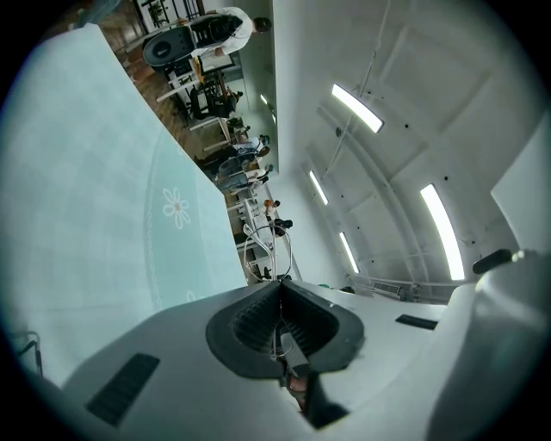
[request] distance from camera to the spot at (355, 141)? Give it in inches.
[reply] 94.9 in
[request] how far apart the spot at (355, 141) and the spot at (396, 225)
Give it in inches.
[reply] 78.5 in
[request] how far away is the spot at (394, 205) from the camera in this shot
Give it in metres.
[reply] 2.130 m
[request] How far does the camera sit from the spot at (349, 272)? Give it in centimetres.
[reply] 370.6 cm
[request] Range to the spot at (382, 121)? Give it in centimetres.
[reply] 115.8 cm
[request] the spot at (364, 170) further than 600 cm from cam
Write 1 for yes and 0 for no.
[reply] 0
